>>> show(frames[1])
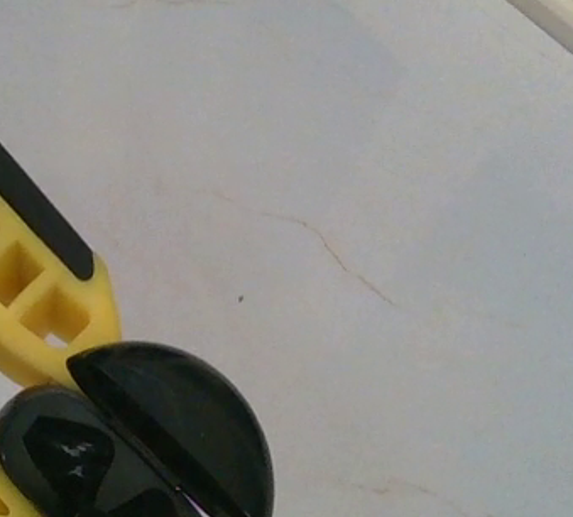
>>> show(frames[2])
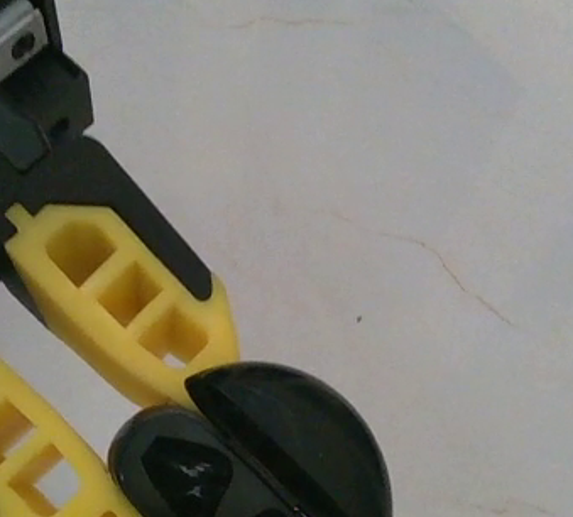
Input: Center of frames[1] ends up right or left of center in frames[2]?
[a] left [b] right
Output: b
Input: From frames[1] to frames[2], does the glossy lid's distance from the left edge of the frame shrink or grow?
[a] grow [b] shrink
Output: a
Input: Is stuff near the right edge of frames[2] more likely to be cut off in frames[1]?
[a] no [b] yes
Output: a
